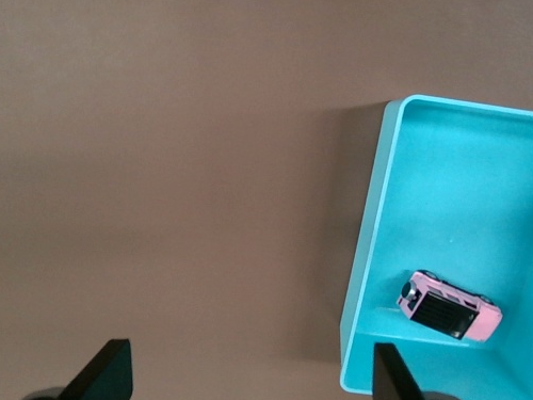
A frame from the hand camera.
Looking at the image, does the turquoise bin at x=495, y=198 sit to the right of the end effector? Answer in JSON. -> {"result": true}
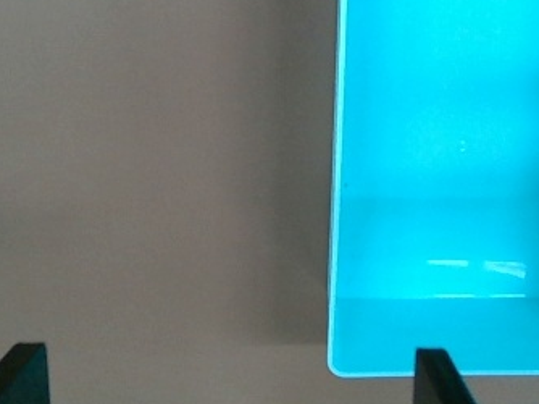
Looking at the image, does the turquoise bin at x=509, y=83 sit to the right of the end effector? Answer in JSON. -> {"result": true}
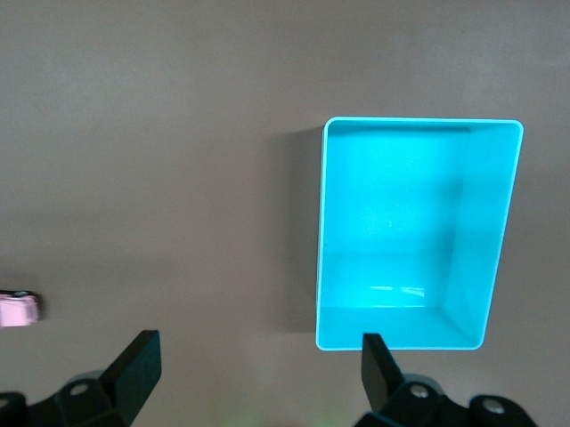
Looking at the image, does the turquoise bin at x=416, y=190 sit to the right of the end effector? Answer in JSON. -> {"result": true}
